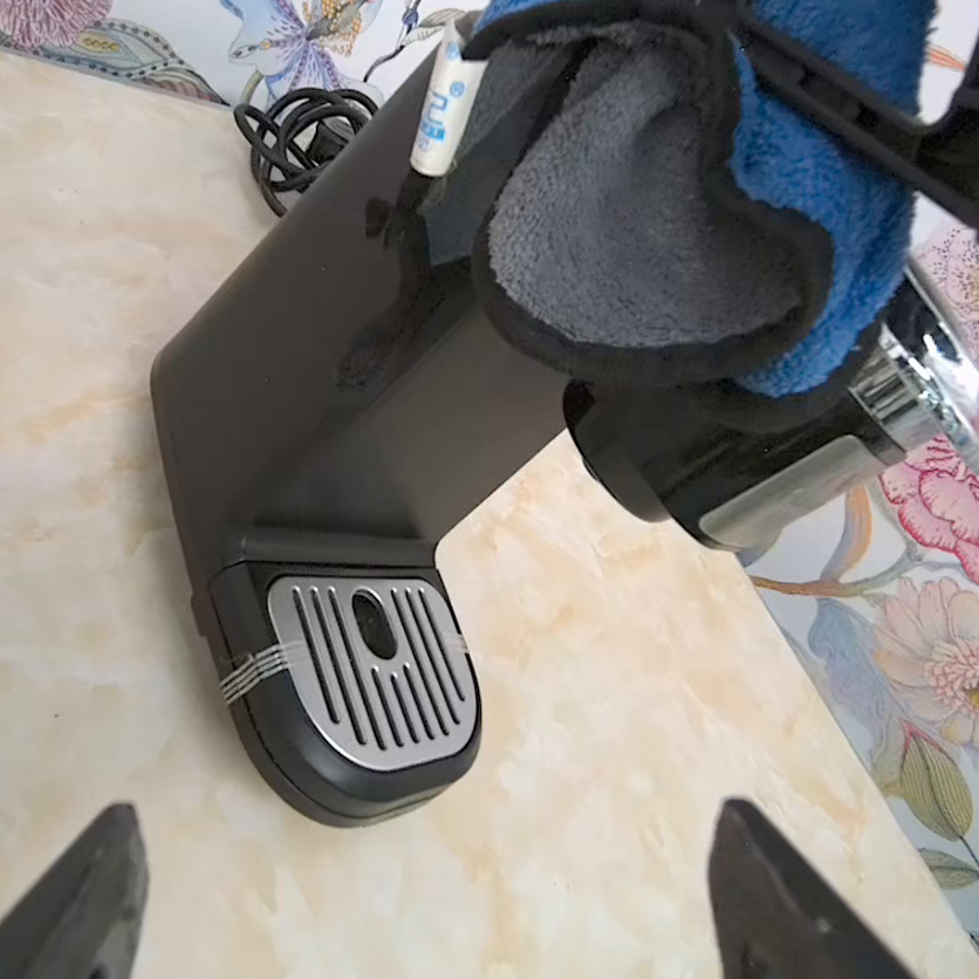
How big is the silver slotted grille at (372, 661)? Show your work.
True size ≈ 6.5 cm
Edge pixels: (372, 579), (372, 769)
Size in the image = 769 - 579 = 190 px
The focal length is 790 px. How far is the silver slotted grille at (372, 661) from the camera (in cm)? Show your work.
Distance from the camera = focal length × true size / size in the image = 790 × 6.5 / 190 = 27.0 cm
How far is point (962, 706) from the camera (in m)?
0.546
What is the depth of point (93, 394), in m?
0.337
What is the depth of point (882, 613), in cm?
58.1
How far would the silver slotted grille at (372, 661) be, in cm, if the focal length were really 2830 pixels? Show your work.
Distance from the camera = focal length × true size / size in the image = 2830 × 6.5 / 190 = 96.8 cm
